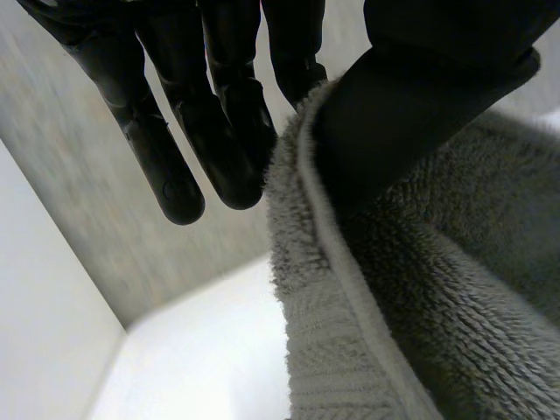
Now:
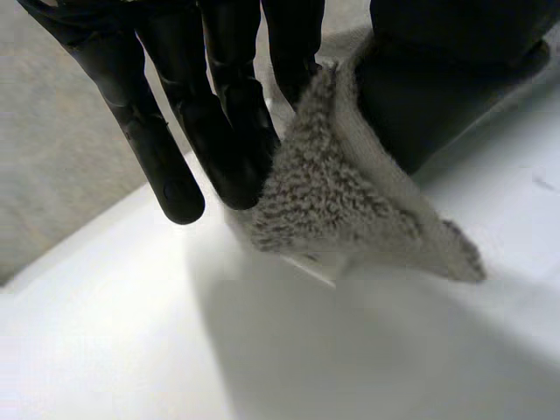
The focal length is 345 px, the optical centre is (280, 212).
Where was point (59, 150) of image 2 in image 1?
[184, 241]
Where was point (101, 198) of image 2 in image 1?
[204, 277]
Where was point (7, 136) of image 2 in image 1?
[155, 229]
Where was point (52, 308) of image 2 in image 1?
[181, 372]
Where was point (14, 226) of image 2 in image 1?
[143, 288]
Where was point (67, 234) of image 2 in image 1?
[175, 300]
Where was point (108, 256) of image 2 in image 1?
[219, 343]
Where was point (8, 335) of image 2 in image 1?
[151, 382]
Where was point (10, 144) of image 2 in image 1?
[155, 234]
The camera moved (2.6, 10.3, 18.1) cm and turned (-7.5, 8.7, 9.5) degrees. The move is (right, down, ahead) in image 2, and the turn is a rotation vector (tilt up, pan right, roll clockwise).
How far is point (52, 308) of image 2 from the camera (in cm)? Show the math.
In image 1: (181, 372)
Lens distortion: small
Without the rotation = (181, 372) rotated by (7.5, -8.7, -9.5) degrees = (153, 345)
Disparity in x = 153 - 52 = 101 px
Pixels from centre = 153 - 280 = -127 px
Depth = (focal length × move right - pixels from centre × move ahead) / disparity = (345 × 2.6 - (-127) × 18.1) / 101 = (897 - (-2298.7)) / 101 = 3195.7 / 101 = 31.6 cm
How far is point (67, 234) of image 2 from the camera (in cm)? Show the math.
In image 1: (175, 300)
Lens distortion: small
Without the rotation = (175, 300) rotated by (7.5, -8.7, -9.5) degrees = (132, 278)
Disparity in x = 132 - 67 = 65 px
Pixels from centre = 132 - 280 = -148 px
Depth = (focal length × move right - pixels from centre × move ahead) / disparity = (345 × 2.6 - (-148) × 18.1) / 65 = (897 - (-2678.8)) / 65 = 3575.8 / 65 = 55.0 cm
